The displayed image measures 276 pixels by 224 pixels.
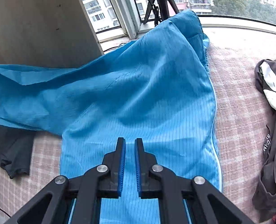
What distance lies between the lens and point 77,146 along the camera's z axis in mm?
267

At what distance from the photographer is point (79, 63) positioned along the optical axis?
13.16 inches

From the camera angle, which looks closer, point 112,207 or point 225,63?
point 112,207

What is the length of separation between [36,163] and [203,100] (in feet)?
1.488

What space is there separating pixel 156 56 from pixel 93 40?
0.520 feet

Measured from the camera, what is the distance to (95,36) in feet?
0.909

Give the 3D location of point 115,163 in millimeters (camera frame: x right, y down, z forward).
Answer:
(-15, 35, 89)

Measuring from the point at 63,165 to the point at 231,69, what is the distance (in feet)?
1.526

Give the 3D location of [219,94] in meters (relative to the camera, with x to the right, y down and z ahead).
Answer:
(0.186, -0.036, 0.272)

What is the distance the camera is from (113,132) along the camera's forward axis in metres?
0.270

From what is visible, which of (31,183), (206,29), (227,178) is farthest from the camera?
(206,29)

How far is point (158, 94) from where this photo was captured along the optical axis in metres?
0.253

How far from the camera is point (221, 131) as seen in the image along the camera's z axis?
240 millimetres

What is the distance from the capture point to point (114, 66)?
0.293 m

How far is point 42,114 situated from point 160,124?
0.293 m

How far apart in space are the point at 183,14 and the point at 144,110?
22.3cm

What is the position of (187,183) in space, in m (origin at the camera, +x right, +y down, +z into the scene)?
(0.030, 0.043, 0.070)

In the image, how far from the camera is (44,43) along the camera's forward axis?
27.3cm

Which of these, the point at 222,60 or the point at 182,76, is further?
the point at 222,60

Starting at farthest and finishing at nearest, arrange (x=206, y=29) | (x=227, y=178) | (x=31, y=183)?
1. (x=206, y=29)
2. (x=31, y=183)
3. (x=227, y=178)

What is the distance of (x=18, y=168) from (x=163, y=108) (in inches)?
16.83

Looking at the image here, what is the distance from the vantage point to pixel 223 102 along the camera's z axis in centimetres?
26.2
